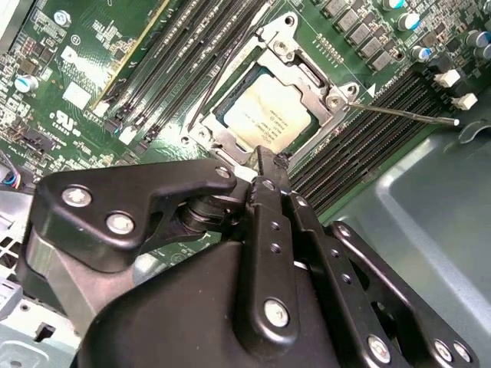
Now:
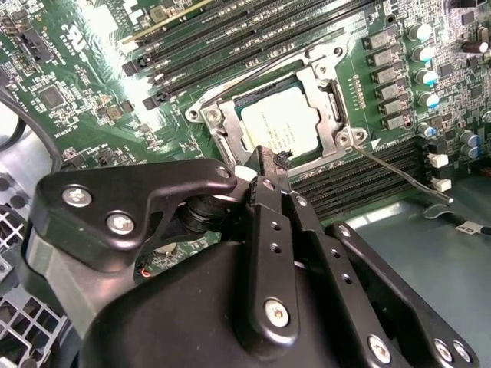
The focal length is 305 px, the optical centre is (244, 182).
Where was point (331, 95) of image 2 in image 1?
[301, 65]
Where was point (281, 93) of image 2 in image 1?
[253, 86]
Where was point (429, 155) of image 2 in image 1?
[435, 77]
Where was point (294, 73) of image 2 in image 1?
[255, 61]
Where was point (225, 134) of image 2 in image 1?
[220, 145]
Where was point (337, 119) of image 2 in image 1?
[319, 86]
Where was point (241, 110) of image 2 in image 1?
[223, 118]
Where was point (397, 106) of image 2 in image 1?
[375, 44]
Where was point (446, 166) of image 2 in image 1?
[460, 81]
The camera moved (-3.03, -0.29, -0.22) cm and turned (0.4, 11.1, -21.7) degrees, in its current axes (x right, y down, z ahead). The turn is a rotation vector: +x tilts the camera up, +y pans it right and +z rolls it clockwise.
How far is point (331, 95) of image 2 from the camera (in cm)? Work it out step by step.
Match in image 1: (301, 65)
Lens distortion: small
Corrected for the turn = (301, 65) rotated by (-0.4, -11.1, 21.7) degrees = (280, 88)
Shift in x = 280 - 331 = -51 px
Pixels from centre = 280 - 244 = 36 px
Depth = (focal length · move right - pixels from centre · move ahead) / shift = (305 · (-3.03) - 36 · (-0.22)) / (-51) = (-924.15 - (-7.92)) / (-51) = -916.23 / (-51) = 18.0 cm
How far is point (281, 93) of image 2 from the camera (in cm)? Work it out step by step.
Match in image 1: (253, 86)
Lens distortion: small
Corrected for the turn = (253, 86) rotated by (-0.4, -11.1, 21.7) degrees = (230, 87)
Shift in x = 230 - 281 = -51 px
Pixels from centre = 230 - 244 = -14 px
Depth = (focal length · move right - pixels from centre · move ahead) / shift = (305 · (-3.03) - (-14) · (-0.22)) / (-51) = (-924.15 - 3.08) / (-51) = -927.23 / (-51) = 18.2 cm
